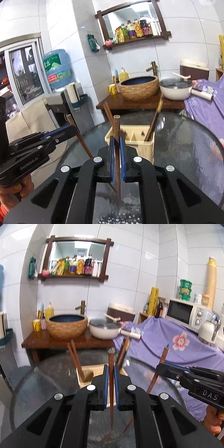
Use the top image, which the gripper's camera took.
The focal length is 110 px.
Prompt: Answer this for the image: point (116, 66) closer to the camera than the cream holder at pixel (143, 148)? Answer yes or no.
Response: No.

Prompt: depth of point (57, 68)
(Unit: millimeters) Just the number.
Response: 837

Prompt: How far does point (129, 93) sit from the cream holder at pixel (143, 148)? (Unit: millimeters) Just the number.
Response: 629

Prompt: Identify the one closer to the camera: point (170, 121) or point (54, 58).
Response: point (170, 121)

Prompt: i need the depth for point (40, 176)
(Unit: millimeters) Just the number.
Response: 819

